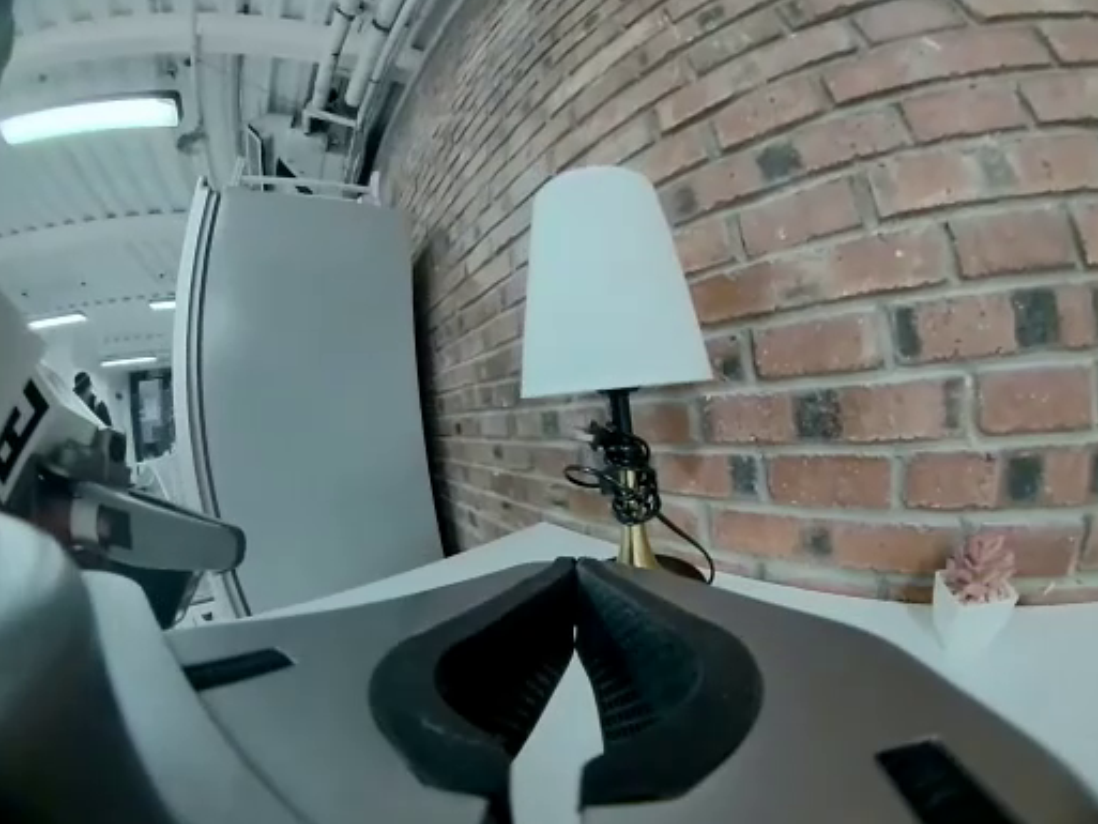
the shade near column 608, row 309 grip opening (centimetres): 11.5
